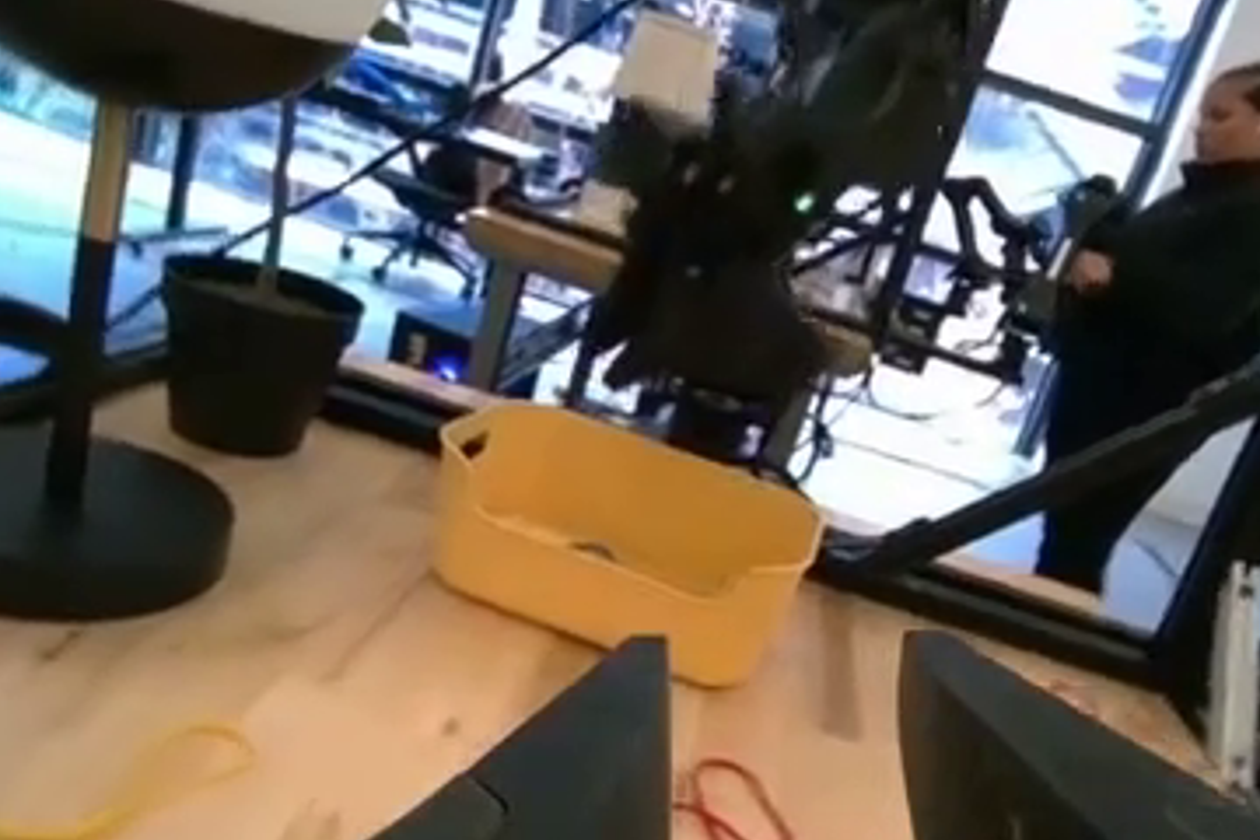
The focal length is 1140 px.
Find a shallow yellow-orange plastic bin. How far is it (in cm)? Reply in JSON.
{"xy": [610, 498], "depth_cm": 70.8}
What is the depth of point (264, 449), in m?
0.69
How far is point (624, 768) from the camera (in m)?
0.08
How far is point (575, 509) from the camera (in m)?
0.71
